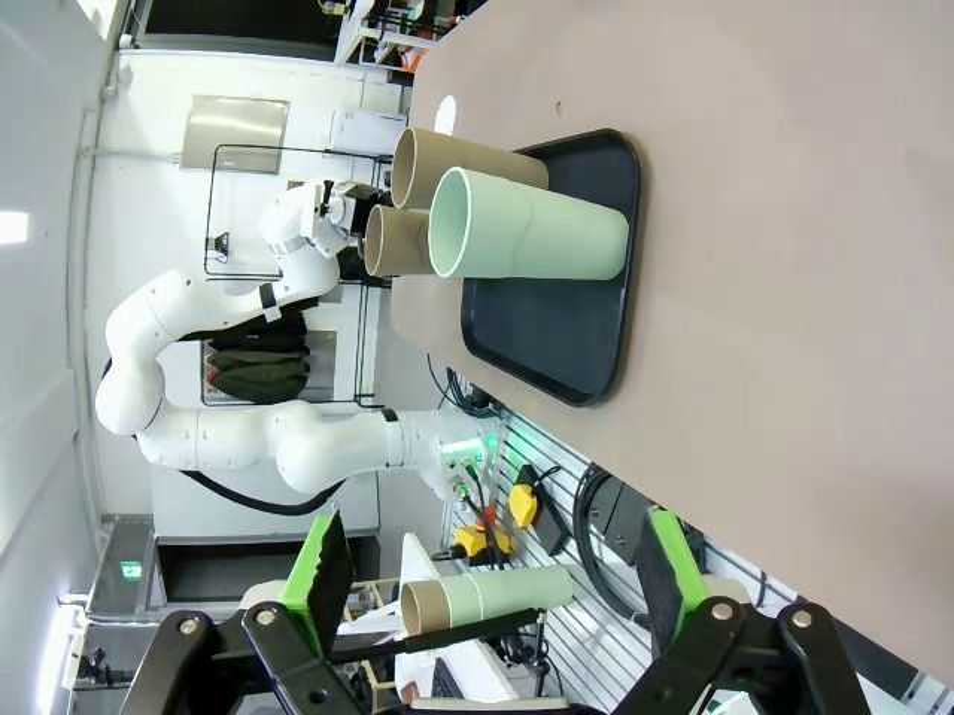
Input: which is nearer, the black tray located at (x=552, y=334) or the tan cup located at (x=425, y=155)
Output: The tan cup
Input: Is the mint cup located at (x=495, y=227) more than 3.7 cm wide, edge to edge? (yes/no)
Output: Yes
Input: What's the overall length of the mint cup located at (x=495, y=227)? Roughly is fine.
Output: 17 cm
